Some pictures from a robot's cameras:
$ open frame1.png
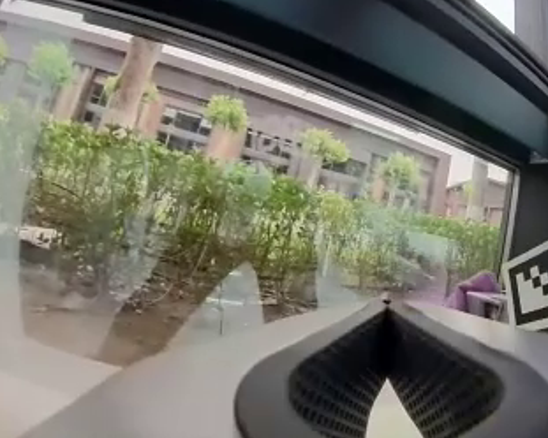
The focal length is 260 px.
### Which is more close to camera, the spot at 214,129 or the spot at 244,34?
spot at 244,34

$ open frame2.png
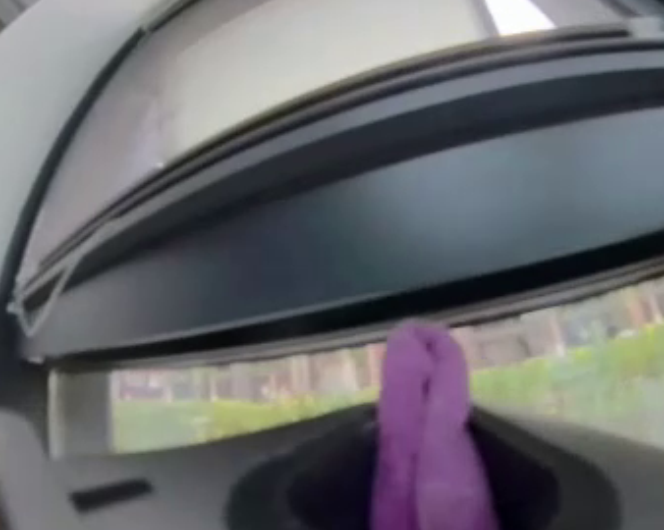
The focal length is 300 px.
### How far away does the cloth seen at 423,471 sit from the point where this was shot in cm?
7.7

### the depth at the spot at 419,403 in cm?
8.7

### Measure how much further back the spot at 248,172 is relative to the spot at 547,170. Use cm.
5.6

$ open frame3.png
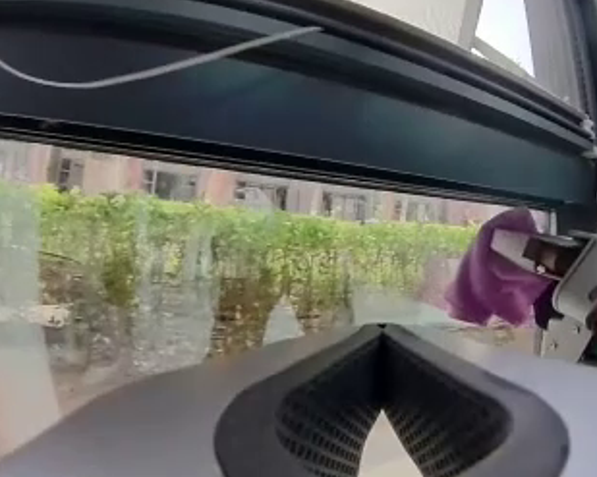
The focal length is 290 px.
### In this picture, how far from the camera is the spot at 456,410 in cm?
6.8

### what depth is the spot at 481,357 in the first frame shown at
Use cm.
5.4

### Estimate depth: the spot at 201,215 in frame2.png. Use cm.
17.5

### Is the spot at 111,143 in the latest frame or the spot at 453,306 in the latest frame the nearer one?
spot at 111,143 in the latest frame

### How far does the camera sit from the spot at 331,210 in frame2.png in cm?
13.9

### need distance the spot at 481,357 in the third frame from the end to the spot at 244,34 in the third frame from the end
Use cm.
26.0

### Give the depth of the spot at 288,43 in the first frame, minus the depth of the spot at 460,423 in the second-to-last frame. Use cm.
11.9

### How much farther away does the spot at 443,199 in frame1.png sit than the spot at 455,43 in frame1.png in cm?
13.4

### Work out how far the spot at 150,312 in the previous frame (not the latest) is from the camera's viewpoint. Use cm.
18.9

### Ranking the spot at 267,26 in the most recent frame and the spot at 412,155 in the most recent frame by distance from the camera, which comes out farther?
spot at 412,155 in the most recent frame

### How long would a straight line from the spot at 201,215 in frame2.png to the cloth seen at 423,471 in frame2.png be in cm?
16.8

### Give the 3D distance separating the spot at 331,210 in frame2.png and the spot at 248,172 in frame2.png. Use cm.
4.9

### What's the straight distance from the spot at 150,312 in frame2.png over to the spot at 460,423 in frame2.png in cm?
19.1

